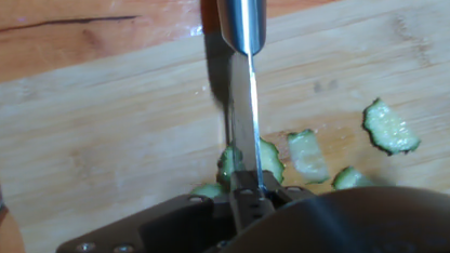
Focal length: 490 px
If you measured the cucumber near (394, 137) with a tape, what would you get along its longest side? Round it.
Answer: I'd put the cucumber near (394, 137) at 3 centimeters.
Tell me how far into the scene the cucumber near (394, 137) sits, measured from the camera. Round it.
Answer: 30 centimeters.
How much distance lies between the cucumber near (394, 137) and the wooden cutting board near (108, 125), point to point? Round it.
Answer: Around 18 centimeters.
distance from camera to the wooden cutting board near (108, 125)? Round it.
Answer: It's 31 centimeters away.
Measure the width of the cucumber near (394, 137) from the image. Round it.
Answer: Best guess: 2 centimeters.
